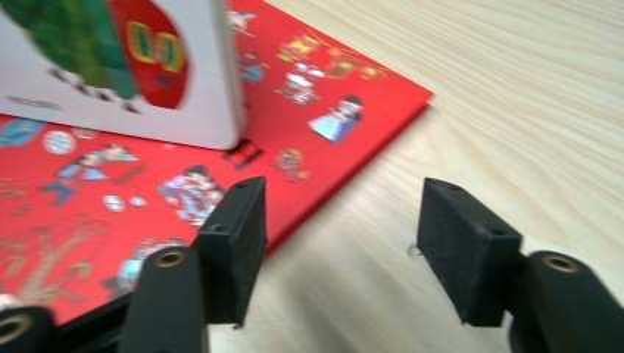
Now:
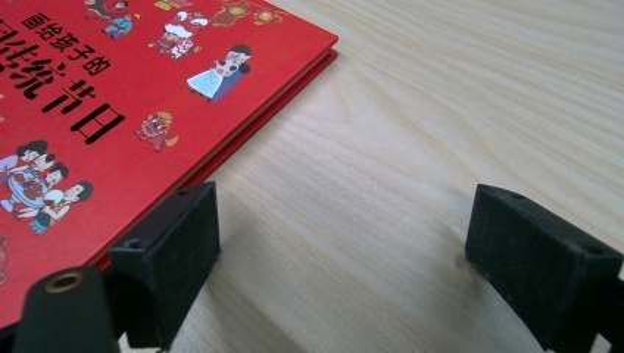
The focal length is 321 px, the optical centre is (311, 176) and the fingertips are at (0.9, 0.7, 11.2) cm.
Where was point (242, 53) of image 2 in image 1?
[353, 103]
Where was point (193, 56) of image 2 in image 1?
[313, 103]
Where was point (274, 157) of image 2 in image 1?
[381, 194]
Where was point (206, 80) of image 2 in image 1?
[325, 124]
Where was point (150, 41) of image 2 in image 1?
[278, 88]
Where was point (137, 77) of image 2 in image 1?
[270, 118]
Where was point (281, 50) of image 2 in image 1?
[386, 103]
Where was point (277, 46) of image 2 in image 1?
[382, 99]
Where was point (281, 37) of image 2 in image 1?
[385, 91]
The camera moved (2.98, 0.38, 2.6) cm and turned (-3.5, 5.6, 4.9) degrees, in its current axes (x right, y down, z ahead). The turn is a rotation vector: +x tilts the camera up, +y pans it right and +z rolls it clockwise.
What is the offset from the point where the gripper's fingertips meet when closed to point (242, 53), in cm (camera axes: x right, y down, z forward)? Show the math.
Same point in image 1: (353, 103)
Lens distortion: small
With the camera's turn undone = (353, 103) rotated by (3.5, -5.6, -4.9) degrees = (315, 81)
Disparity in x = 315 - 242 = 73 px
Pixels from centre = 315 - 311 = 4 px
Depth = (focal length * move right - pixels from centre * move ahead) / disparity = (321 * 2.98 - 4 * 2.6) / 73 = (956.58 - 10.4) / 73 = 946.18 / 73 = 13.0 cm
Right of the camera = (x - centre x) * depth / focal length = (242 - 311) * 13.0 / 321 = -2.8 cm
Down from the camera = (y - centre y) * depth / focal length = (53 - 176) * 13.0 / 321 = -5.0 cm
From the fingertips = (right, down, depth) - fingertips = (-2.8, -5.0, 13.0) - (0.9, 0.7, 11.2) = (-3.7, -5.7, 1.8) cm
Between the fingers? no
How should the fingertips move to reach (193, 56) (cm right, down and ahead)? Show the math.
Same point in image 1: (313, 103)
Lens distortion: small
With the camera's turn undone = (313, 103) rotated by (3.5, -5.6, -4.9) degrees = (274, 83)
Disparity in x = 274 - 193 = 81 px
Pixels from centre = 274 - 311 = -37 px
Depth = (focal length * move right - pixels from centre * move ahead) / disparity = (321 * 2.98 - (-37) * 2.6) / 81 = (956.58 - (-96.2)) / 81 = 1052.78 / 81 = 13.0 cm
Right of the camera = (x - centre x) * depth / focal length = (193 - 311) * 13.0 / 321 = -4.8 cm
Down from the camera = (y - centre y) * depth / focal length = (56 - 176) * 13.0 / 321 = -4.9 cm
From the fingertips = (right, down, depth) - fingertips = (-4.8, -4.9, 13.0) - (0.9, 0.7, 11.2) = (-5.7, -5.6, 1.8) cm
Between the fingers? no
